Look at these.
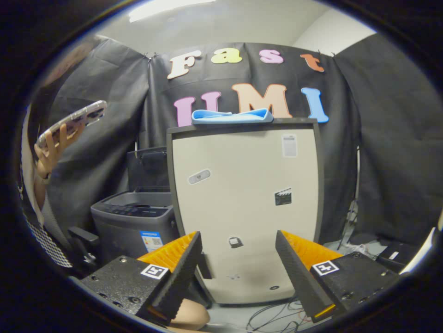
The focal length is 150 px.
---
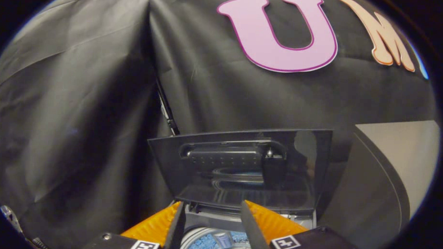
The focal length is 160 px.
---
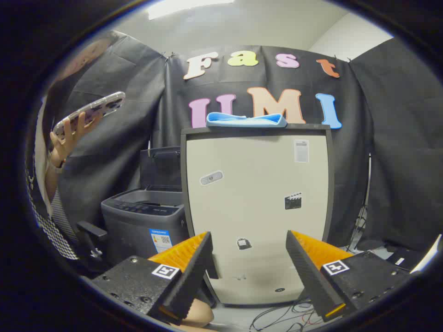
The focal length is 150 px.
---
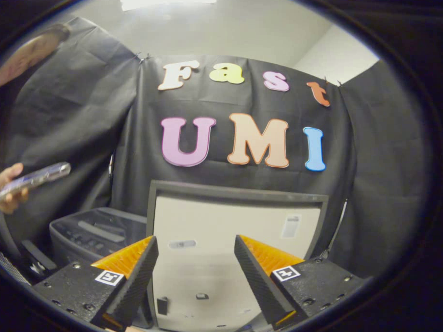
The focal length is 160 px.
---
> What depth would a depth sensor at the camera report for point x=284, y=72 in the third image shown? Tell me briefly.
About 29 inches.
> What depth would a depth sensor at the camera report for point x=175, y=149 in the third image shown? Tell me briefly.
26 inches.
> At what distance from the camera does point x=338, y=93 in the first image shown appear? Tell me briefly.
Estimated at 27 inches.
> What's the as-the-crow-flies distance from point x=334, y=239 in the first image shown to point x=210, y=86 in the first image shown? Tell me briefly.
Looks like 57 inches.
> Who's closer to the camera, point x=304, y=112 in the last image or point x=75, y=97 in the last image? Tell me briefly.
Point x=75, y=97 in the last image.
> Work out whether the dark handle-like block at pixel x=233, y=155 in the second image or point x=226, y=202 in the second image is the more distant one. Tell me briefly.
I think point x=226, y=202 in the second image.
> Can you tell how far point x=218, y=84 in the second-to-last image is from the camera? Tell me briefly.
Close to 32 inches.
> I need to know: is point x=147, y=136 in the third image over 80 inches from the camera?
no
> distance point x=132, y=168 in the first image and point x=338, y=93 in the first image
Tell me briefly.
Just about 54 inches.
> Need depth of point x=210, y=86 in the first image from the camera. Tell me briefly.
The camera is 31 inches from point x=210, y=86 in the first image.
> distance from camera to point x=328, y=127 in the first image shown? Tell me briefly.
Point x=328, y=127 in the first image shown sits about 29 inches away.
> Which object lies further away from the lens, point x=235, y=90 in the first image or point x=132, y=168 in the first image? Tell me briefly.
Point x=235, y=90 in the first image, I'd say.
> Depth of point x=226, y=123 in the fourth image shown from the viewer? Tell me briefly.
Looks like 16 inches.
